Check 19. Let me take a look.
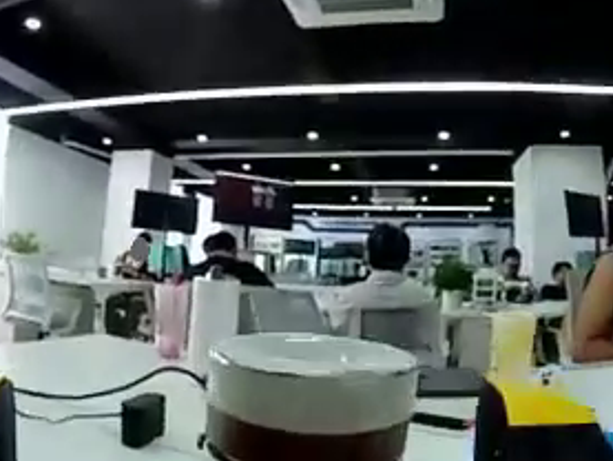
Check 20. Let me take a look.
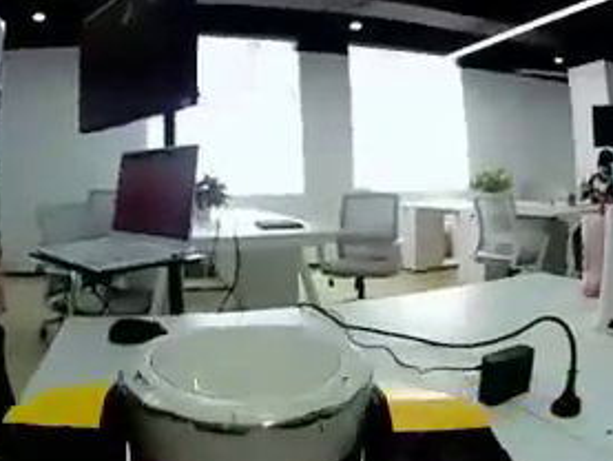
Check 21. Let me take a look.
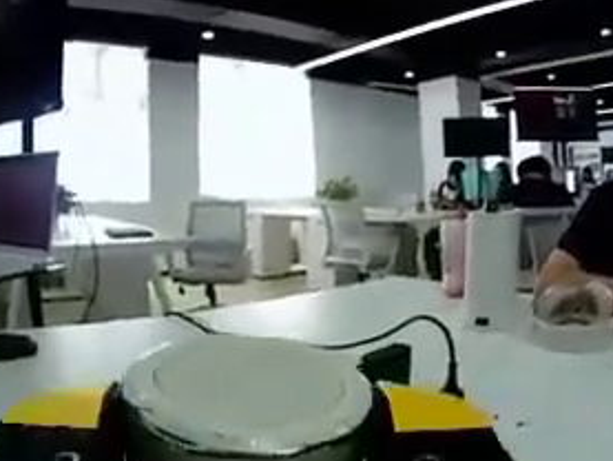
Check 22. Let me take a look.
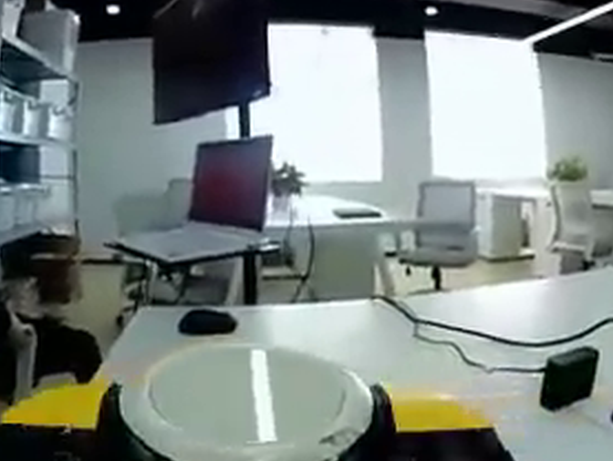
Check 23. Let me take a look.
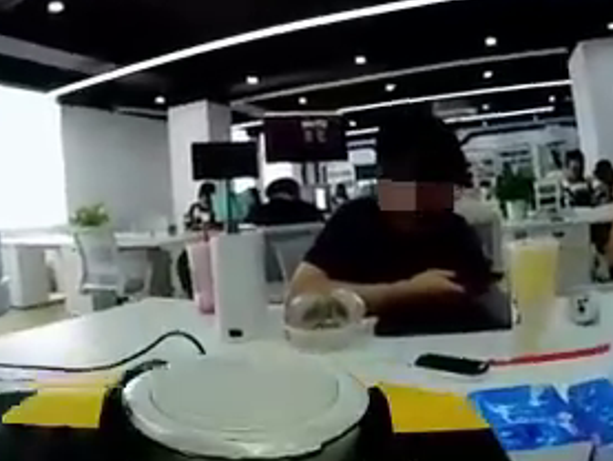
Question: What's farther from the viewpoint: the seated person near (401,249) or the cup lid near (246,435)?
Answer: seated person

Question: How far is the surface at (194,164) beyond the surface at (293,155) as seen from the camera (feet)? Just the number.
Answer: 3.1

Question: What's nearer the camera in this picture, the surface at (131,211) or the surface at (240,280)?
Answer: surface at (240,280)

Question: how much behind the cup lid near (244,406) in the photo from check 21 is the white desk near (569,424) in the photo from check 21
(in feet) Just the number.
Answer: 1.1

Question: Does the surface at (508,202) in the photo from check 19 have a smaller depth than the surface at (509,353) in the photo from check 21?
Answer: No

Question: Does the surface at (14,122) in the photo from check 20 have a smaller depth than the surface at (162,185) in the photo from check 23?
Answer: Yes

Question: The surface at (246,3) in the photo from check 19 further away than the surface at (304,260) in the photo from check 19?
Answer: No

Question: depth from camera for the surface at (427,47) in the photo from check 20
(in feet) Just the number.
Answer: 17.9

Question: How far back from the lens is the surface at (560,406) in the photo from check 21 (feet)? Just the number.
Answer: 1.6

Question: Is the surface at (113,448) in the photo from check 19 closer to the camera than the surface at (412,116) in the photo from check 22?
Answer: Yes

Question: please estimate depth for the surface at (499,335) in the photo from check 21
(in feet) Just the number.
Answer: 2.5

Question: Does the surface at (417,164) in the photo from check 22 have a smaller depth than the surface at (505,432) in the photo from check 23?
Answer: No

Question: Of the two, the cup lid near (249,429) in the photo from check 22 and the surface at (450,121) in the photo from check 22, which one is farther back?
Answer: surface at (450,121) in the photo from check 22

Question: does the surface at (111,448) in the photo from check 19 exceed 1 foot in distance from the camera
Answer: Yes

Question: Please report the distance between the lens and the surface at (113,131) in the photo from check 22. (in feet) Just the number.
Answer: 14.8

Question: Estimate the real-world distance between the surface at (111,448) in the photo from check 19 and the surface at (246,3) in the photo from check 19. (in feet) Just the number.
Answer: 10.9

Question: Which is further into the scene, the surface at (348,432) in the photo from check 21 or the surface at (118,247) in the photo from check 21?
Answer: surface at (118,247) in the photo from check 21

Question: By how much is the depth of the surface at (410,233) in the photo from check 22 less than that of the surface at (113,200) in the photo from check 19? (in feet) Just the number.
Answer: 8.5

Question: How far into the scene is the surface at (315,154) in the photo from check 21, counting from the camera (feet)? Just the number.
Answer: 19.2

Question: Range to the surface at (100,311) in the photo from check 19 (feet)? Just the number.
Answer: 12.3

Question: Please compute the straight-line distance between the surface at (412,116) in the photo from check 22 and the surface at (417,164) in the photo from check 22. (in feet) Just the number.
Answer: 1.8

